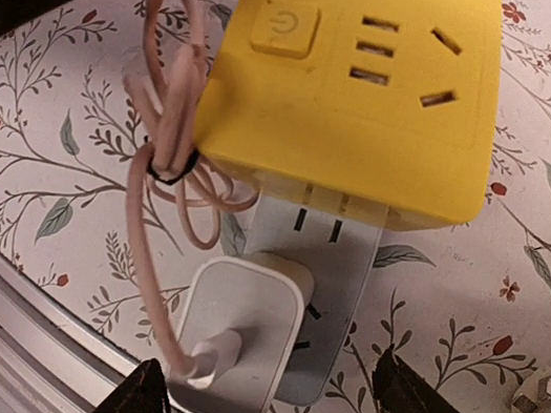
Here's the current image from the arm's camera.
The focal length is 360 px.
- I'm checking: the spot at pixel (514, 411) further than 20 centimetres from the camera?
- no
- which of the spot at pixel (75, 5) and the spot at pixel (248, 209) does the camera see from farther away
- the spot at pixel (75, 5)
- How far apart, point to point, are the spot at pixel (246, 311) and the spot at pixel (514, 411)?
- 13.3 centimetres
